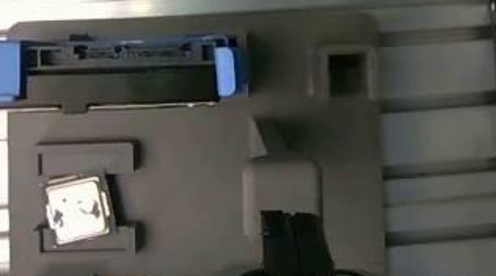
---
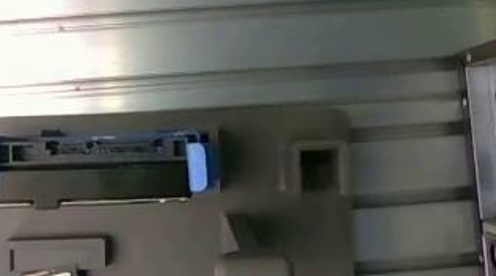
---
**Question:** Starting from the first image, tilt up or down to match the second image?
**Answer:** up

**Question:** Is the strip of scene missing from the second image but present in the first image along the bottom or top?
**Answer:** bottom

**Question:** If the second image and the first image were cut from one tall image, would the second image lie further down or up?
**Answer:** up

